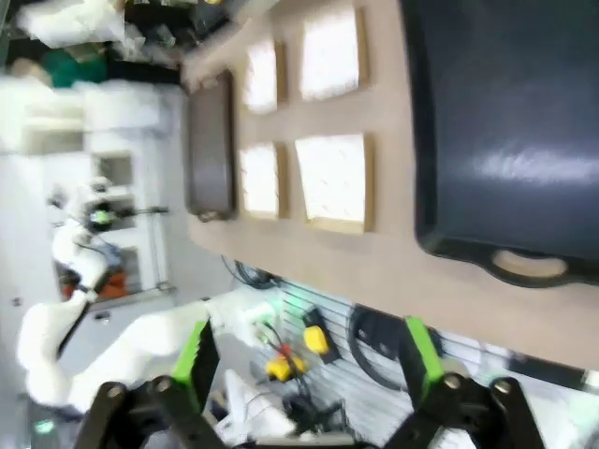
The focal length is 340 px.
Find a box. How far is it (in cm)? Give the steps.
Pixel: (332, 178)
Opposite edges: (335, 136), (335, 230)
Apparent span = 230 - 136 = 94 px
Actual span ~ 14.2 cm
Distance from the camera = focal length * actual span / apparent span = 340 * 14.2 / 94 = 51.4 cm
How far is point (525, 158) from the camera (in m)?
0.30
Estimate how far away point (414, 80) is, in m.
0.37
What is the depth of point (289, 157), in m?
0.60
